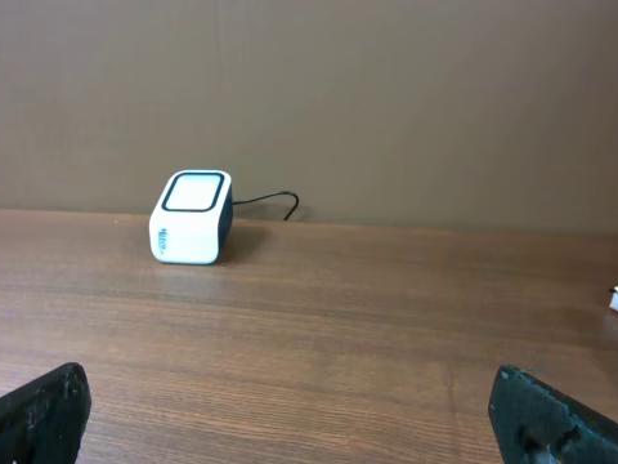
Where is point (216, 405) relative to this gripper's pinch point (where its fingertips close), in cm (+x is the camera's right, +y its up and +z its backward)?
(-6.7, -10.1, -22.8)

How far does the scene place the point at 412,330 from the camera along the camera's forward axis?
405mm

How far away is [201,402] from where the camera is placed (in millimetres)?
325

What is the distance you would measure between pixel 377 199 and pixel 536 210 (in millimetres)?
221

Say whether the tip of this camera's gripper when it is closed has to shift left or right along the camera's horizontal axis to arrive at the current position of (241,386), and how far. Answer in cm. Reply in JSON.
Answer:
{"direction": "left", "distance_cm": 5.1}

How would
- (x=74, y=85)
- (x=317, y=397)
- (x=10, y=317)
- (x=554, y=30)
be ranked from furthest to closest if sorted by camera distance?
1. (x=74, y=85)
2. (x=554, y=30)
3. (x=10, y=317)
4. (x=317, y=397)

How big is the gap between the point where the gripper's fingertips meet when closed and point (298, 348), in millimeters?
298

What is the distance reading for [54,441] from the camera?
0.263ft

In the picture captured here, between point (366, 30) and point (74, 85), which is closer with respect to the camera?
point (366, 30)

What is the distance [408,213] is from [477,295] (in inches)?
7.72

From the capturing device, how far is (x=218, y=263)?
0.523 metres

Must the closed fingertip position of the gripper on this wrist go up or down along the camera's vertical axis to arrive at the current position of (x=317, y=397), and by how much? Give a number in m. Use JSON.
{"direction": "down", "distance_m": 0.097}

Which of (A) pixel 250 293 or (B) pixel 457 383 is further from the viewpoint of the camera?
(A) pixel 250 293

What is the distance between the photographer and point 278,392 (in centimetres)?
33.6

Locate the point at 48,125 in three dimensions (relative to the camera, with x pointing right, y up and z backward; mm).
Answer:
(-414, 169, -639)

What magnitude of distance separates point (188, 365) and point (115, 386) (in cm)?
6.1

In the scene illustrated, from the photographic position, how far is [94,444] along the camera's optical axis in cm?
29.0

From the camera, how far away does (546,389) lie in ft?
0.263

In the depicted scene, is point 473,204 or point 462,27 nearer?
point 462,27

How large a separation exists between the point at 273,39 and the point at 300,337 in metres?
0.386

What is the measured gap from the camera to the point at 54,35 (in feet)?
1.894

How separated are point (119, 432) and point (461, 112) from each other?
1.725 feet

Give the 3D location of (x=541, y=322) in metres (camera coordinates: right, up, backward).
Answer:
(0.227, -0.089, -0.417)

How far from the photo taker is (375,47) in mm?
537

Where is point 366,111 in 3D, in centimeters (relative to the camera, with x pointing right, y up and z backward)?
(7.8, 16.4, -57.3)

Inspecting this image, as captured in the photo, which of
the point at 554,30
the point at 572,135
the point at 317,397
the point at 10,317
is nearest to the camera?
the point at 317,397

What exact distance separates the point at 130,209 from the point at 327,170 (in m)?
0.337
